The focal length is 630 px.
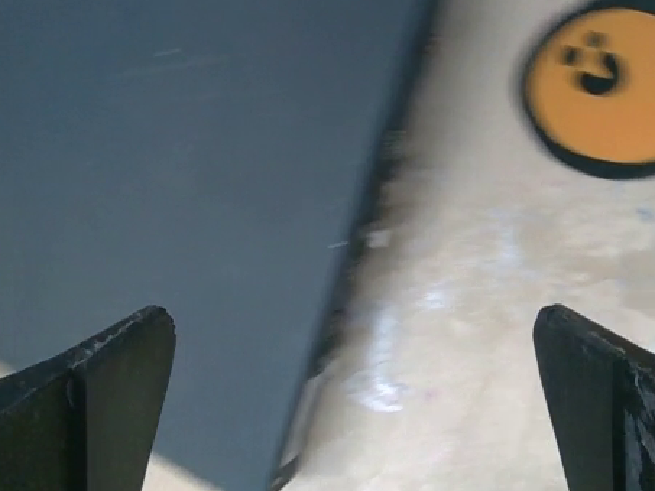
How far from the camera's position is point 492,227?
0.983 ft

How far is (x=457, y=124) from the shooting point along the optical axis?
30.4 centimetres

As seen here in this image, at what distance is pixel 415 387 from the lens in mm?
319

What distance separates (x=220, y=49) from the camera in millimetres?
305

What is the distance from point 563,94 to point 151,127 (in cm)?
20.1

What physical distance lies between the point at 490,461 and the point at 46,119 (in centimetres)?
29.5

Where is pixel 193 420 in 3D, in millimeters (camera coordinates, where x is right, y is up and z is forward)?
(-67, -88, 319)

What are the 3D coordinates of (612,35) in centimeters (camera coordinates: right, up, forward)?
(12.8, 9.4, 27.4)

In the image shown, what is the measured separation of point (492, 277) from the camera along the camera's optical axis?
301 mm

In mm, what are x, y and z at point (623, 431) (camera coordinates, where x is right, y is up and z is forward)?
(48, -30, 98)

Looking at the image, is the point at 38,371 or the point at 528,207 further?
the point at 528,207

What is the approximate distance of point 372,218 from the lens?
0.983ft

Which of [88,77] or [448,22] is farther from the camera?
[88,77]

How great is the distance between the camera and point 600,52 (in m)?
0.28

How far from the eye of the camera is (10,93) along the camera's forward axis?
0.36 metres

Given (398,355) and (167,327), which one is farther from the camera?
(398,355)

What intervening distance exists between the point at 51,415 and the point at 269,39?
23.5cm

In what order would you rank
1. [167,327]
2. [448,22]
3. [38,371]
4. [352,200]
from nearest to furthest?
[38,371], [167,327], [352,200], [448,22]

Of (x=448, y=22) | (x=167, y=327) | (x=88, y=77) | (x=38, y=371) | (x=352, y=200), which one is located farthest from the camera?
(x=88, y=77)

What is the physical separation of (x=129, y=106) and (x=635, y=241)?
0.26 metres

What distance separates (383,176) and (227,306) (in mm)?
98

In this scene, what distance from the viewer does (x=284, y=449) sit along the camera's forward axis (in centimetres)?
30.5

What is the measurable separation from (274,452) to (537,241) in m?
0.16
